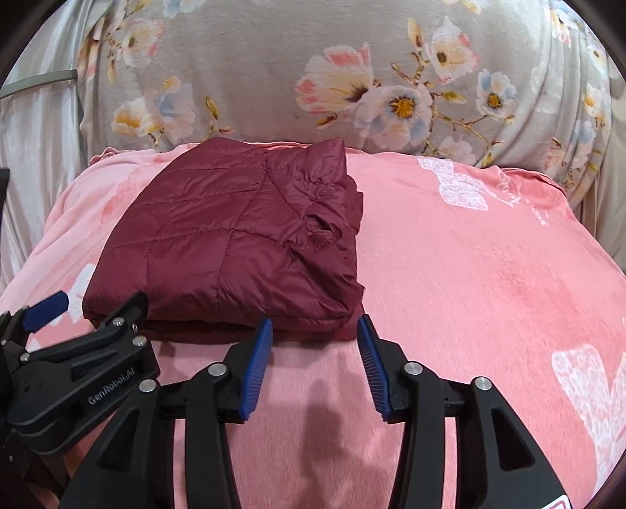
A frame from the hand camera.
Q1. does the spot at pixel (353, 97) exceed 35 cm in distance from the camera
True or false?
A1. true

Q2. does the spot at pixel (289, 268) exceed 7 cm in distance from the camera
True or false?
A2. true

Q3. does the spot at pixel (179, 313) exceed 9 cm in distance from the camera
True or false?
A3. true

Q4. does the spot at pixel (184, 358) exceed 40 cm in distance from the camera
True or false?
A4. false

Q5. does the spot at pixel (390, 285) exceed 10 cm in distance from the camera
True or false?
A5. true

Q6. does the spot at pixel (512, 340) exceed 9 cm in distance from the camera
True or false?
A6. true

